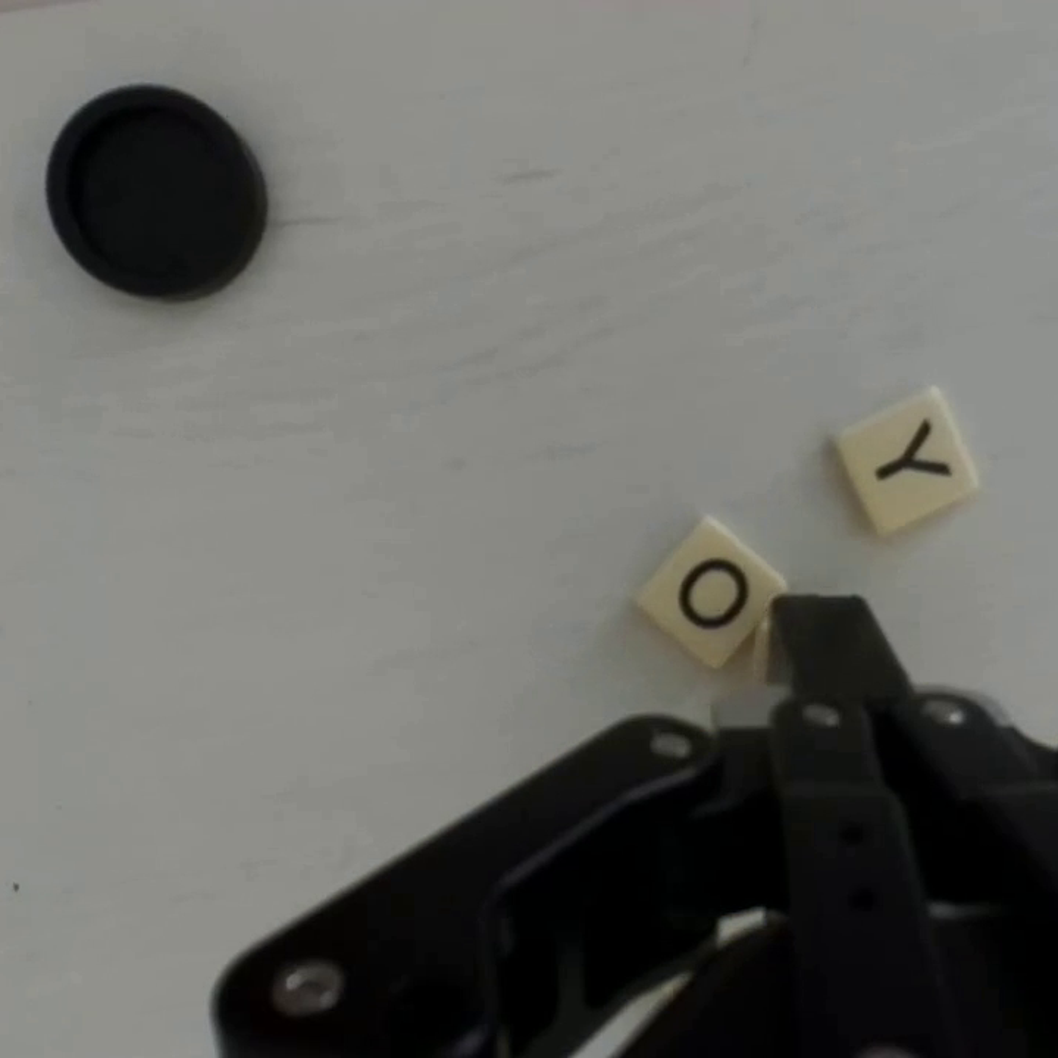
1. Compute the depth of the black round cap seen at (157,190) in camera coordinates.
6.6 in
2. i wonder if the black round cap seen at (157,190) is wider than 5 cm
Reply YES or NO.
NO
